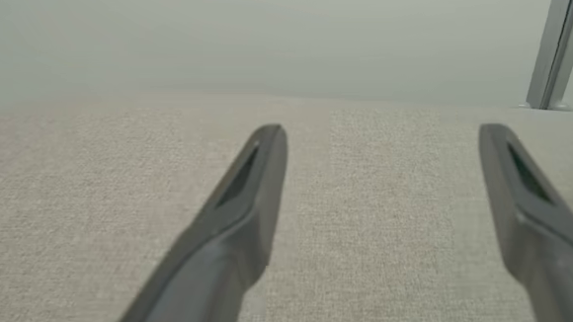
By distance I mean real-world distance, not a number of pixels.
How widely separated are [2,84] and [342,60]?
20.15 inches

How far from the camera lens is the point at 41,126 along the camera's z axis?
1.497 ft

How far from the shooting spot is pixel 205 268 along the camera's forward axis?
78mm

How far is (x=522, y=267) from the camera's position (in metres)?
0.078

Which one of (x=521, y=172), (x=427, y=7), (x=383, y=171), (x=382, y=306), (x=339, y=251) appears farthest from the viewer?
(x=427, y=7)

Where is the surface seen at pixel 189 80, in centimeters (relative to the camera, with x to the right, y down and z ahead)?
(-14.6, -12.3, 77.8)

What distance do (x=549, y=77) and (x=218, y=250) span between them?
0.786 m

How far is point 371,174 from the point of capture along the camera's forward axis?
1.187 ft

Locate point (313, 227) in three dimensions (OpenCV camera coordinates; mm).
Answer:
(18, 41, 316)

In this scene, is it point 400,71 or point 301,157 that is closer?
point 301,157

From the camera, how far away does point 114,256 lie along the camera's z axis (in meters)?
0.312

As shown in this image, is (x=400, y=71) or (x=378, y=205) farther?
(x=400, y=71)

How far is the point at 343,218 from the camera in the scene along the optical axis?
32.3 cm

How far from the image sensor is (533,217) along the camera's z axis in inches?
2.95

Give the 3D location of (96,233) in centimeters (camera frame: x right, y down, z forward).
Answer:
(-11.0, 4.1, 32.9)

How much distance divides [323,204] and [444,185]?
0.290ft

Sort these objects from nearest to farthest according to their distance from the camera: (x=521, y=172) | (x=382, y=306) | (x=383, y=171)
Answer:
1. (x=521, y=172)
2. (x=382, y=306)
3. (x=383, y=171)

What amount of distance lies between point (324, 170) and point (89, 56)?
0.539 meters

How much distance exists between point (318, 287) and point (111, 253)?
0.397 ft

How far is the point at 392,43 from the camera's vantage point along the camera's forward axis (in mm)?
712

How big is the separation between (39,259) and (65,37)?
1.750 feet

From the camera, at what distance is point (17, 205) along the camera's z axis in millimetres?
360

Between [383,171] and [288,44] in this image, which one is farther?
[288,44]
